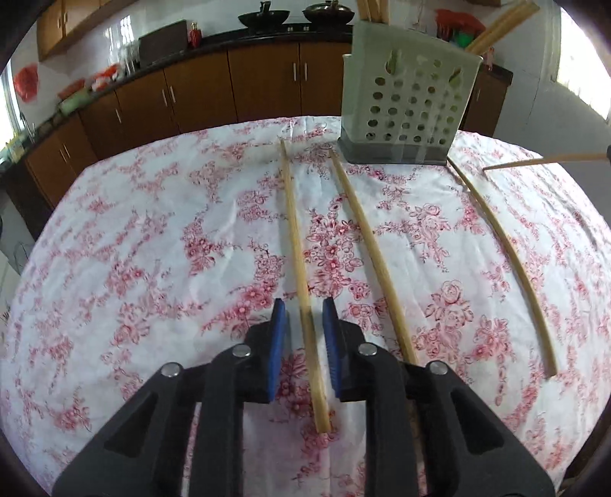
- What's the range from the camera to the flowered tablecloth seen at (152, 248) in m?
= 0.160
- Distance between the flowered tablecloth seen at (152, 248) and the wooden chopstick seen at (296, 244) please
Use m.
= 0.116
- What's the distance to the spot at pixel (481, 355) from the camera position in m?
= 0.104
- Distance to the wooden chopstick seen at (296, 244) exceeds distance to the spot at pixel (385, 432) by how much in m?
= 0.115
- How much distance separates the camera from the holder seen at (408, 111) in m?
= 0.178
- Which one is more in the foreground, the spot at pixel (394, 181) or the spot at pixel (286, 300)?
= spot at pixel (286, 300)
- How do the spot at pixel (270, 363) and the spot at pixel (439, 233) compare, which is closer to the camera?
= spot at pixel (270, 363)
